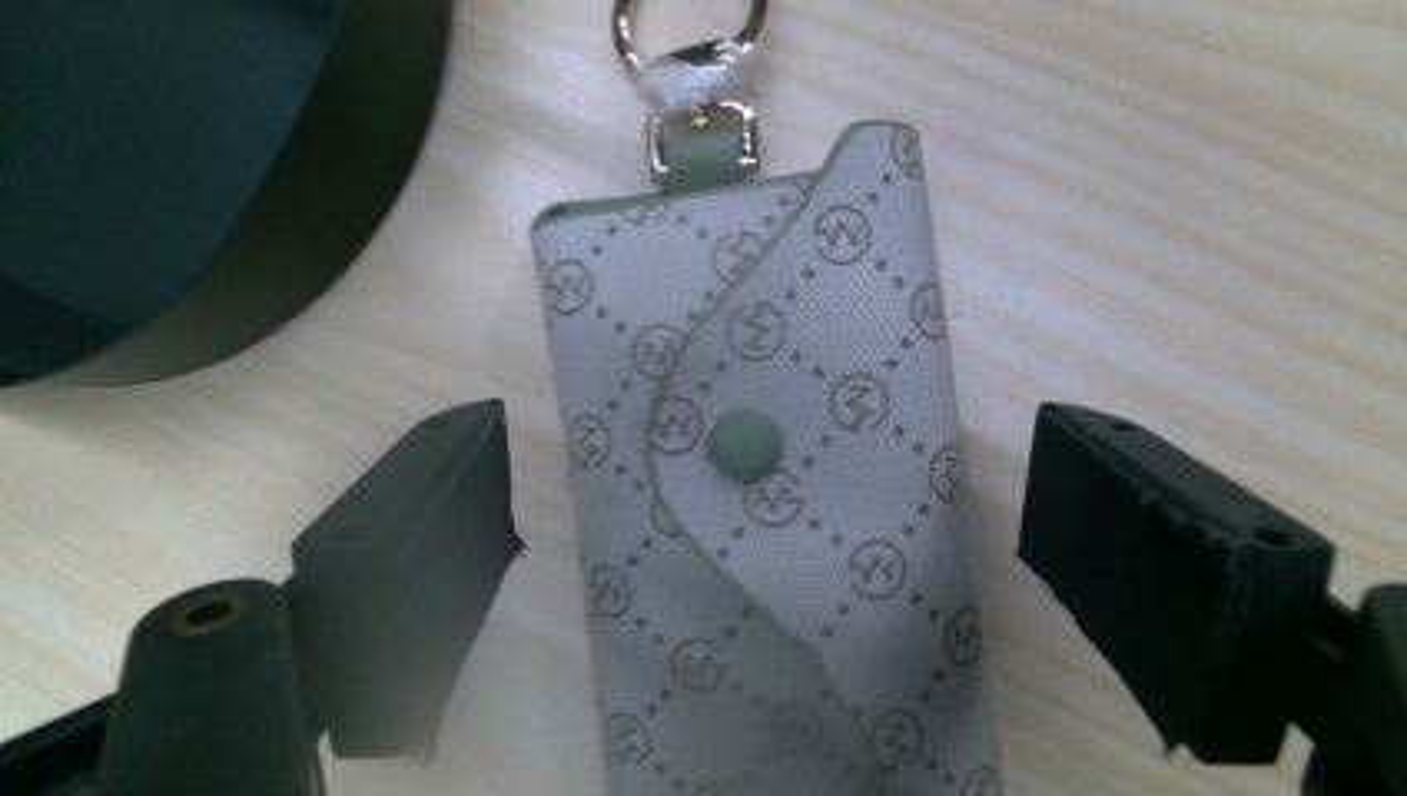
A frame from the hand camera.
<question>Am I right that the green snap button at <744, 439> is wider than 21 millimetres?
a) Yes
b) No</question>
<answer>b)</answer>
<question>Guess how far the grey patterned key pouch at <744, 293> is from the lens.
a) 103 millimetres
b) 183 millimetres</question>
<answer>a)</answer>
